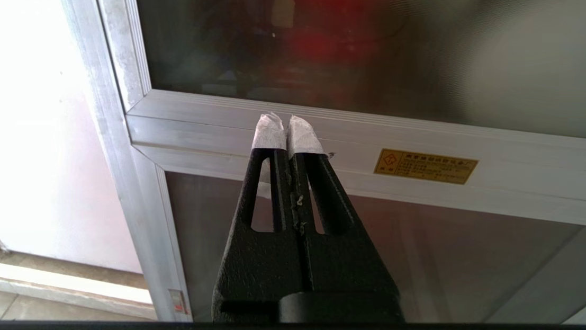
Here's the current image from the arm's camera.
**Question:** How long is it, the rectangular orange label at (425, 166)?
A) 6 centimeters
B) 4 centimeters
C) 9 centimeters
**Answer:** C

